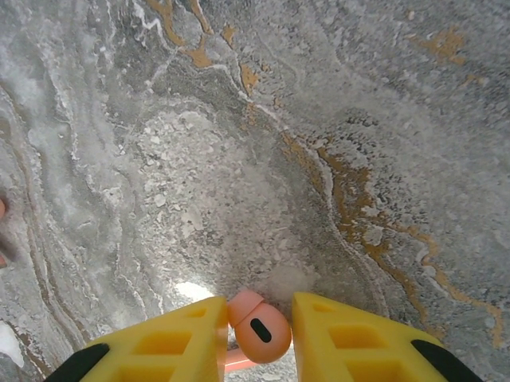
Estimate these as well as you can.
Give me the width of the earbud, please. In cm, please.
1.4 cm.
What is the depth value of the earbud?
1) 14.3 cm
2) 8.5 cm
2
